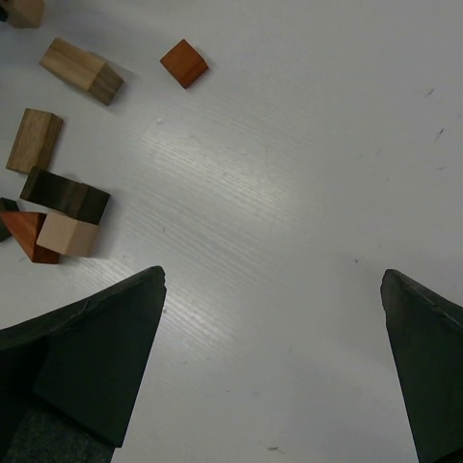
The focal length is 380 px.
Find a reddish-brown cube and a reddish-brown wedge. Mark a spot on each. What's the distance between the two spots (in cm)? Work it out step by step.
Reddish-brown cube: pixel (183, 63), depth ≈ 33.0 cm
Reddish-brown wedge: pixel (27, 234), depth ≈ 31.1 cm
Gap across the image ≈ 19.5 cm
Depth gap = 33.0 − 31.1 = 1.9 cm
Total distance = √(gap across the image² + depth gap²) = √(19.5² + 1.9²) = 19.6 cm
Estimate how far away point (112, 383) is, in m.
0.107
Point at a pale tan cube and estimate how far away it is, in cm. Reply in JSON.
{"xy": [67, 234], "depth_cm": 30.5}
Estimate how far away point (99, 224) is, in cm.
33.4
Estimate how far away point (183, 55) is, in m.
0.330
